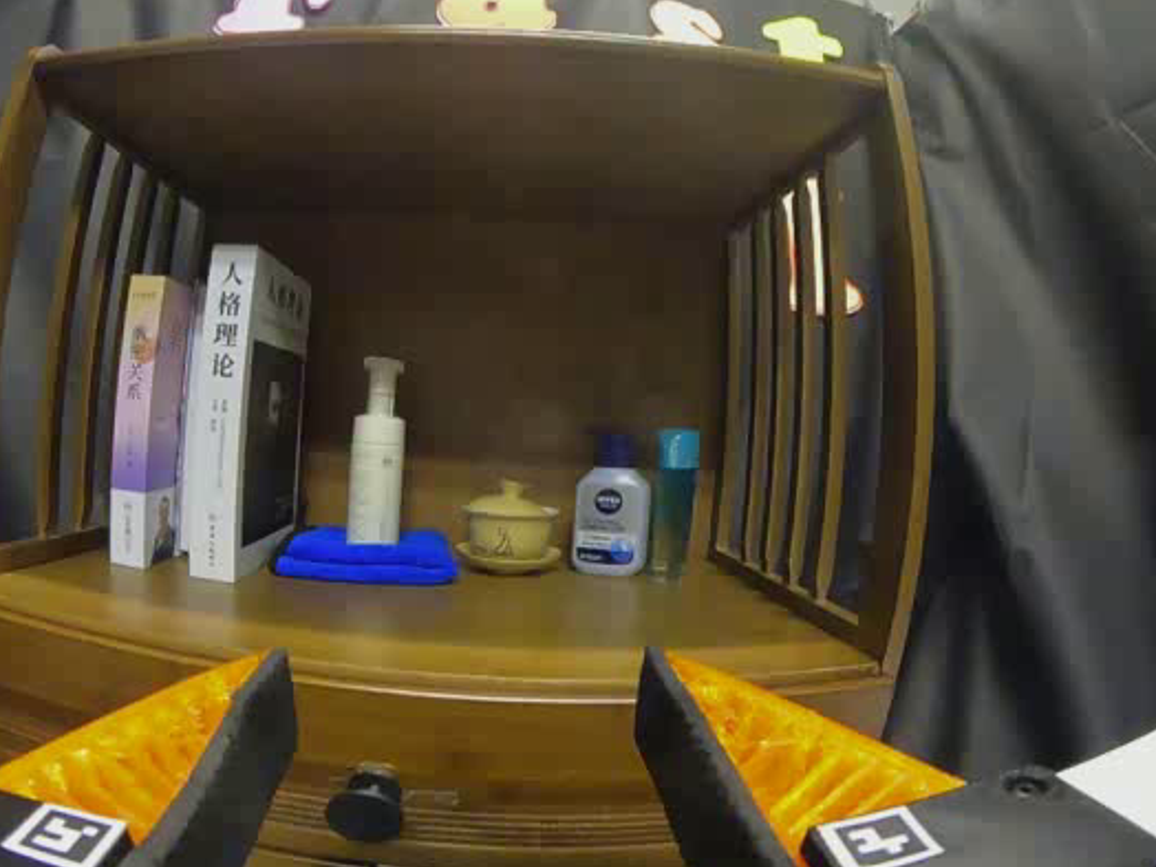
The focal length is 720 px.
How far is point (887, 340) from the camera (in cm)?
36.1
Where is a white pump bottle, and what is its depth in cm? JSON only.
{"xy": [376, 431], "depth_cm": 59.4}
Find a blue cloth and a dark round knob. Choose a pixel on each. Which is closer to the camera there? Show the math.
Blue cloth: pixel (327, 559), depth ~ 51.3 cm
Dark round knob: pixel (367, 806), depth ~ 26.4 cm
Compare the depths: 26.4 < 51.3
Answer: dark round knob
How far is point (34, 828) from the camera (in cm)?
5.9
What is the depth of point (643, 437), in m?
0.689
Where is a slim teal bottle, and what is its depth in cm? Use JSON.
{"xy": [680, 442], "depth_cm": 57.2}
